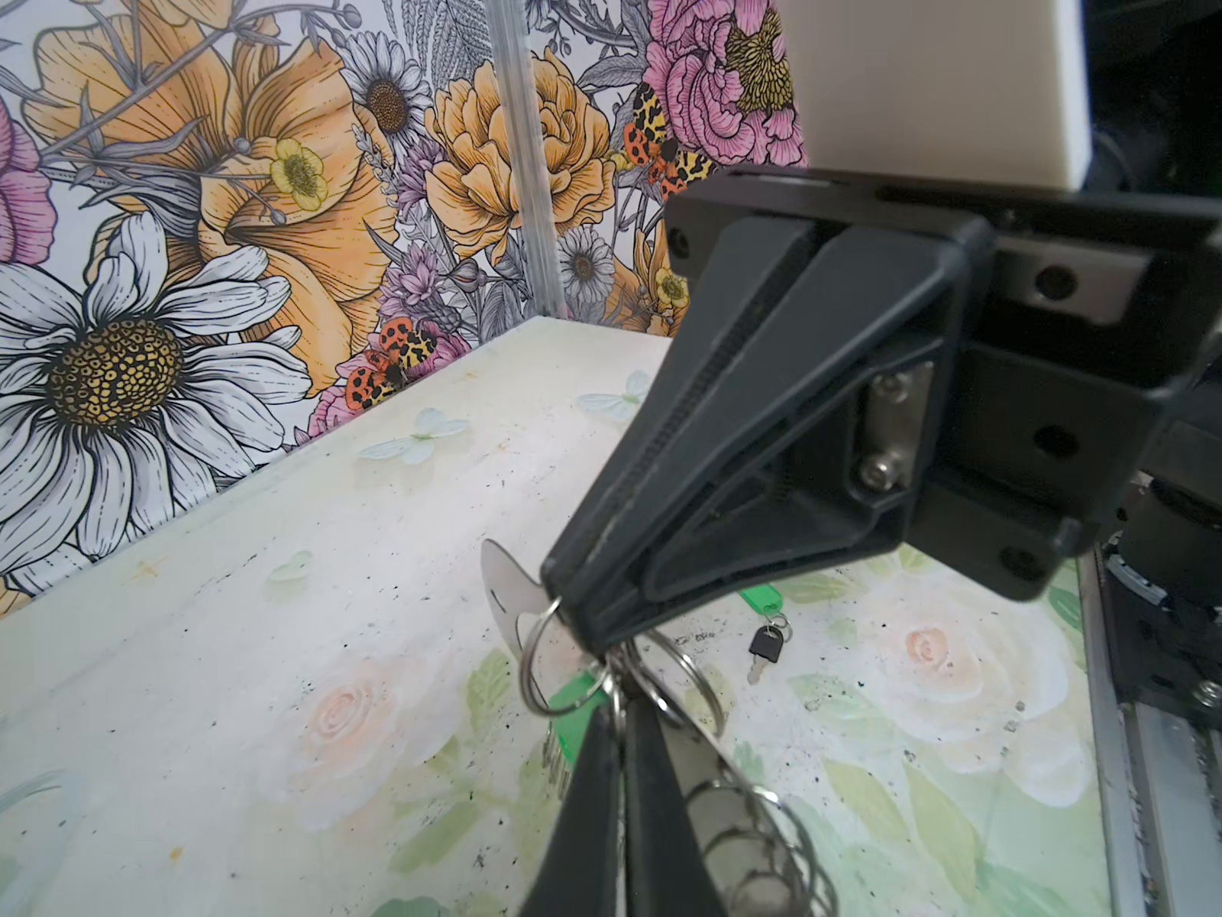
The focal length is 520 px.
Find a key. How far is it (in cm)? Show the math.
Location: (767, 641)
Edge pixels: (752, 684), (774, 624)
Size in pixels = sqrt((774 - 752)^2 + (684 - 624)^2) = 64 px
Physical size ≈ 4.0 cm
Distance from the camera = focal length * physical size / size in pixels = 520 * 4.0 / 64 = 32.5 cm
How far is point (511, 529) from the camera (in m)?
0.449
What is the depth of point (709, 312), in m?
0.097
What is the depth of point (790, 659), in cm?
32.6
